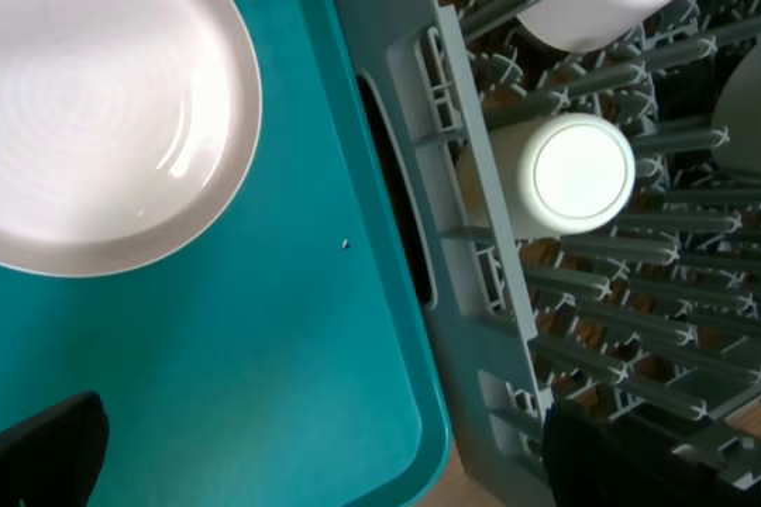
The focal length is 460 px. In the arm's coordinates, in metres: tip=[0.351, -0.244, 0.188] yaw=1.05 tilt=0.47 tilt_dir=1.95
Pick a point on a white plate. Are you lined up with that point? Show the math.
White plate: pixel (69, 107)
Spot straight below the gripper: (229, 281)
Error right in the picture ≈ -0.084 m
Error up in the picture ≈ 0.096 m
Picture right, in the arm's axes = (cos(yaw), sin(yaw)) = (cos(1.05), sin(1.05)) = (0.498, 0.867)
Picture up, in the arm's axes = (-sin(yaw), cos(yaw)) = (-0.867, 0.498)
Move = error right × picture right + error up × picture up = -0.084 × (0.498, 0.867) + 0.096 × (-0.867, 0.498) = (-0.125, -0.025) m
New position = tip + move = (0.351, -0.244) + (-0.125, -0.025) = (0.226, -0.269) m
Distance to move = √((-0.125)² + (-0.025)²) = 0.127 m
Lined up (within 0.02 m)? 0.127 ≥ 0.02, so no
